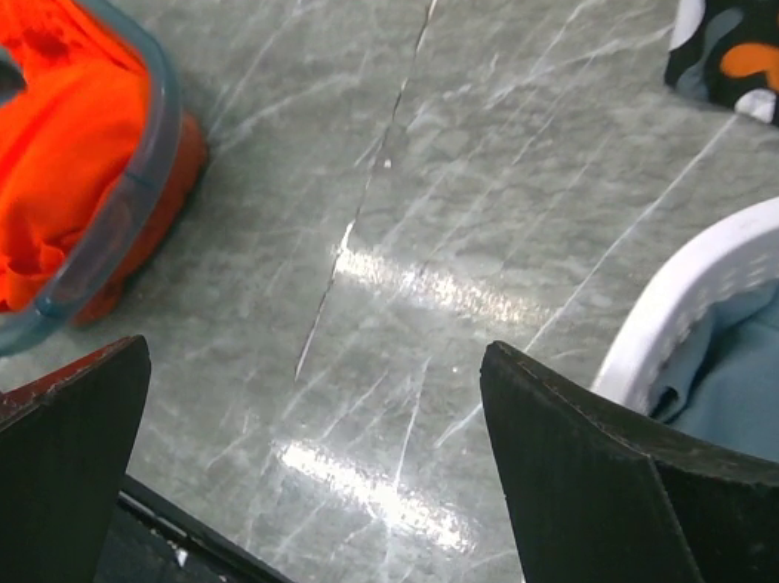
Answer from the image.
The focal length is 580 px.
### What is the lateral distance, with direction, from the gripper tips to the white basket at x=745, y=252 (millimeters)?
I'd say 152 mm right.

### How far must you still advance to be level with the white basket (millimeters)?
About 59 mm, forward only.

